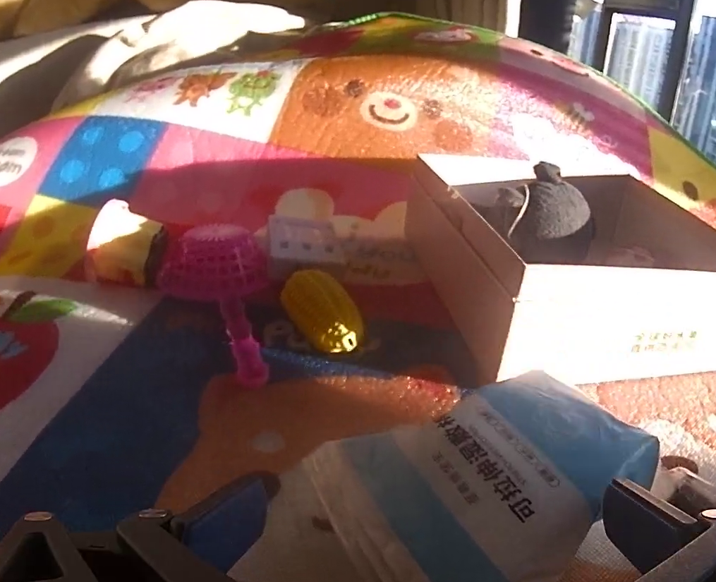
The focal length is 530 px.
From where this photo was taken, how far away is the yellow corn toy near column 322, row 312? ~10.9 inches.
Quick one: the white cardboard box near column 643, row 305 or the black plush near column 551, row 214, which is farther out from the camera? The black plush.
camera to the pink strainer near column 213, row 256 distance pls ~12.8 inches.
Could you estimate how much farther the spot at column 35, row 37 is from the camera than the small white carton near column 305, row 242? ~19.7 inches.
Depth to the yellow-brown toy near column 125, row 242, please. ~12.2 inches.
